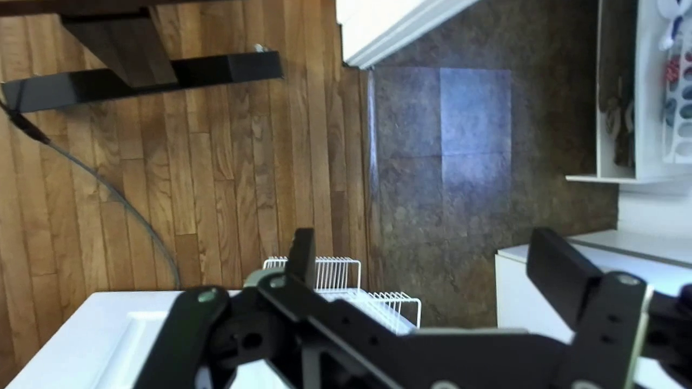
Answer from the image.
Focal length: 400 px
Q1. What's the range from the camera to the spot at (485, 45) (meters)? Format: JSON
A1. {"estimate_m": 1.27}

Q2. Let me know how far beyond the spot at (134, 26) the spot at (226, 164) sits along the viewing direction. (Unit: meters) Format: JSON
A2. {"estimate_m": 0.64}

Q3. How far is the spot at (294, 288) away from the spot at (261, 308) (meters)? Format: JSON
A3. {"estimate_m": 0.01}

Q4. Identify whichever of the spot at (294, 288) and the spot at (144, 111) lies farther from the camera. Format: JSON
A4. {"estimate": "spot at (144, 111)"}

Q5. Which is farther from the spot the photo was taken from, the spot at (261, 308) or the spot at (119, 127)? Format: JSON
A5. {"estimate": "spot at (119, 127)"}

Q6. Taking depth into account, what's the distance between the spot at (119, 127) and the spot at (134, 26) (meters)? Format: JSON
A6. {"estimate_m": 0.65}

